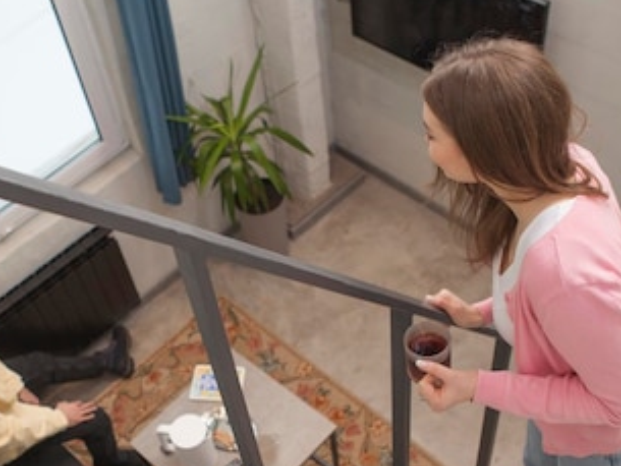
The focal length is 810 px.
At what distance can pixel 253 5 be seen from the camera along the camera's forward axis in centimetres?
411

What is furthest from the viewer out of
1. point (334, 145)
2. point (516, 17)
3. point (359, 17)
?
point (334, 145)

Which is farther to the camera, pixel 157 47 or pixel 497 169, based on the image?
pixel 157 47

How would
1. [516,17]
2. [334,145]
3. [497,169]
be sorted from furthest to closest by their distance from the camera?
1. [334,145]
2. [516,17]
3. [497,169]

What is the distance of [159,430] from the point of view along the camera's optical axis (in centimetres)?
315

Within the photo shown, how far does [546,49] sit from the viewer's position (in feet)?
11.8

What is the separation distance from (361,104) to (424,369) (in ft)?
10.4

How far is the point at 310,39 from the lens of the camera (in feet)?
13.8

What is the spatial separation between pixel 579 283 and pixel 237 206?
3113mm

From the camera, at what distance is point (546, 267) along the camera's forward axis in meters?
1.36

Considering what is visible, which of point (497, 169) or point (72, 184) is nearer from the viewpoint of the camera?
point (497, 169)

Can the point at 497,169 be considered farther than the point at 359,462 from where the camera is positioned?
No

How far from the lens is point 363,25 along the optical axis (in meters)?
4.14

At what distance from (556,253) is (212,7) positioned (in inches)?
114

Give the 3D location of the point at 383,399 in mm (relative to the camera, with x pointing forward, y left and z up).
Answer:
(3863, -343, -793)

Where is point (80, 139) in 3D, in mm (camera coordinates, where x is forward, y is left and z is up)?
(3923, 1125, 458)

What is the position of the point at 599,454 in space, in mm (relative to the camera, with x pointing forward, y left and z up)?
(1725, -593, -461)

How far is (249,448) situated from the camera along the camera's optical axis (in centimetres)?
156

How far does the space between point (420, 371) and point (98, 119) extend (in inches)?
99.3

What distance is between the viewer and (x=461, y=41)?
12.2ft

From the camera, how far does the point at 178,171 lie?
13.3 ft

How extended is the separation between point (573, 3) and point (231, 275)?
2127 mm

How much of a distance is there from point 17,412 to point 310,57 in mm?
2309
